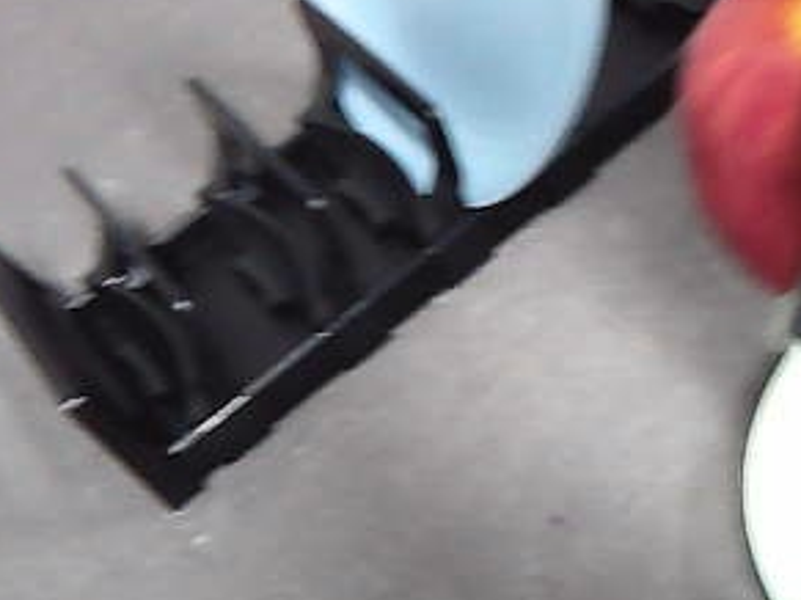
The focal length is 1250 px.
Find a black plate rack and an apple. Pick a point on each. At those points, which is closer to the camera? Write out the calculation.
Black plate rack: pixel (202, 326), depth: about 53.3 cm
Apple: pixel (752, 81), depth: about 26.0 cm
Depths: 26.0 < 53.3
Answer: apple
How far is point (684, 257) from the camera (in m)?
0.50
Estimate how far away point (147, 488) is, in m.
0.49
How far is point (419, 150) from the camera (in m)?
0.53
